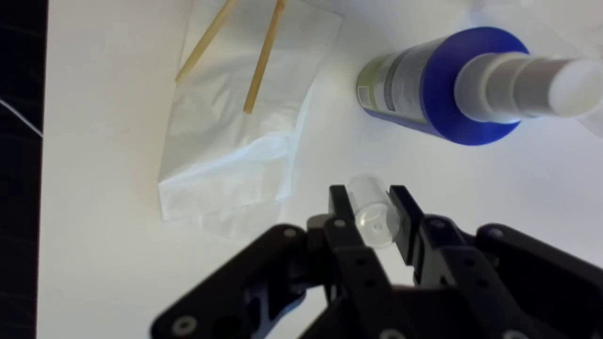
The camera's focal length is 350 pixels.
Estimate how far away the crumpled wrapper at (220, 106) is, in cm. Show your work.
Real span ≈ 10.1 cm
Edge pixels: (175, 93), (300, 130)
Apparent span = √((300 − 175)² + (130 − 93)²) = 130 px
Depth = focal length × real span ÷ apparent span = 350 × 10.1 ÷ 130 = 27.2 cm
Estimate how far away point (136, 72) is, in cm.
26.2
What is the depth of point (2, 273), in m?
1.112
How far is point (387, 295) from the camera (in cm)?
8.3
